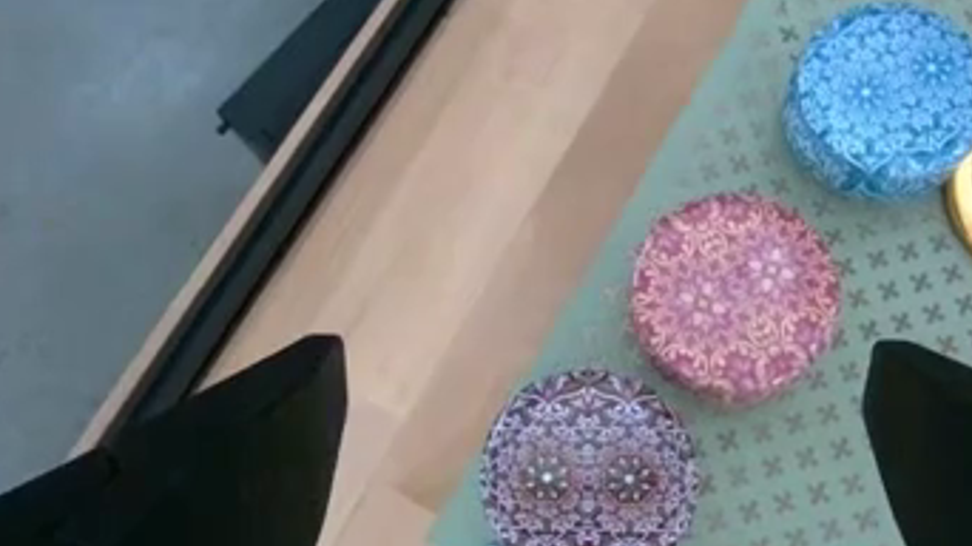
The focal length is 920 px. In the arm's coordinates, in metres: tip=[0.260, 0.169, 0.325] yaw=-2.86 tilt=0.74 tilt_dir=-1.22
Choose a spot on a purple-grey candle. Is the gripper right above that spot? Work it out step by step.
Purple-grey candle: at (589, 470)
Going straight down, the gripper lands at: (594, 501)
Gap right in the picture ≈ -0.001 m
Gap up in the picture ≈ 0.009 m
Picture right, in the arm's axes = (cos(yaw), sin(yaw)) = (cos(-2.86), sin(-2.86)) = (-0.961, -0.278)
Picture up, in the arm's axes = (-sin(yaw), cos(yaw)) = (0.278, -0.961)
Move = gap right * picture right + gap up * picture up = -0.001 * (-0.961, -0.278) + 0.009 * (0.278, -0.961) = (0.003, -0.008) m
New position = tip + move = (0.260, 0.169) + (0.003, -0.008) = (0.263, 0.161) m
Distance to move = sqrt(0.003^2 + (-0.008)^2) = 0.009 m
Lined up (within 0.02 m)? 0.009 < 0.02, so yes
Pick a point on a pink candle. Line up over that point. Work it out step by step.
Pink candle: at (737, 288)
Going straight down, the gripper lands at: (594, 501)
Gap right in the picture ≈ 0.046 m
Gap up in the picture ≈ 0.061 m
Picture right, in the arm's axes = (cos(yaw), sin(yaw)) = (cos(-2.86), sin(-2.86)) = (-0.961, -0.278)
Picture up, in the arm's axes = (-sin(yaw), cos(yaw)) = (0.278, -0.961)
Move = gap right * picture right + gap up * picture up = 0.046 * (-0.961, -0.278) + 0.061 * (0.278, -0.961) = (-0.027, -0.071) m
New position = tip + move = (0.260, 0.169) + (-0.027, -0.071) = (0.233, 0.098) m
Distance to move = sqrt((-0.027)^2 + (-0.071)^2) = 0.076 m
Lined up before moving (within 0.02 m)? 0.076 >= 0.02, so no
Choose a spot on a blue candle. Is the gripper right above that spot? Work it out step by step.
Blue candle: at (891, 95)
Going straight down, the gripper lands at: (594, 501)
Gap right in the picture ≈ 0.100 m
Gap up in the picture ≈ 0.123 m
Picture right, in the arm's axes = (cos(yaw), sin(yaw)) = (cos(-2.86), sin(-2.86)) = (-0.961, -0.278)
Picture up, in the arm's axes = (-sin(yaw), cos(yaw)) = (0.278, -0.961)
Move = gap right * picture right + gap up * picture up = 0.100 * (-0.961, -0.278) + 0.123 * (0.278, -0.961) = (-0.062, -0.146) m
New position = tip + move = (0.260, 0.169) + (-0.062, -0.146) = (0.198, 0.023) m
Distance to move = sqrt((-0.062)^2 + (-0.146)^2) = 0.159 m
Lined up (within 0.02 m)? 0.159 >= 0.02, so no
